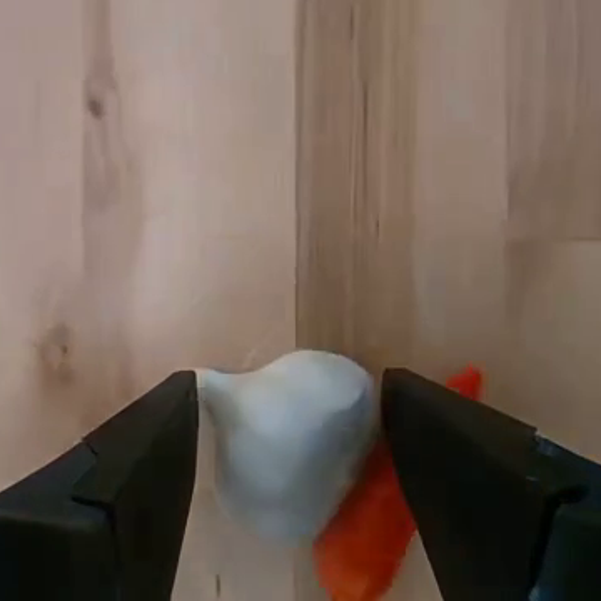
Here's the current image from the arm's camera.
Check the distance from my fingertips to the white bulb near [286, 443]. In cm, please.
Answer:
0.9 centimeters
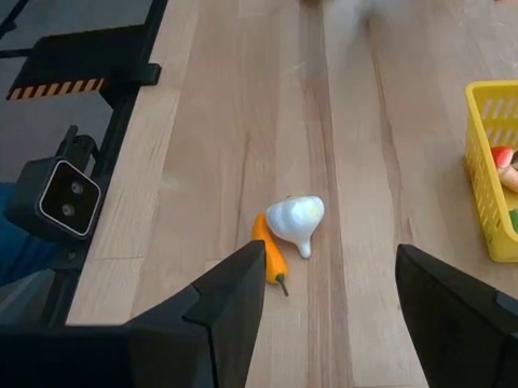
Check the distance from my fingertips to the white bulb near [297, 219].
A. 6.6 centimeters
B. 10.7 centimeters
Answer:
B. 10.7 centimeters
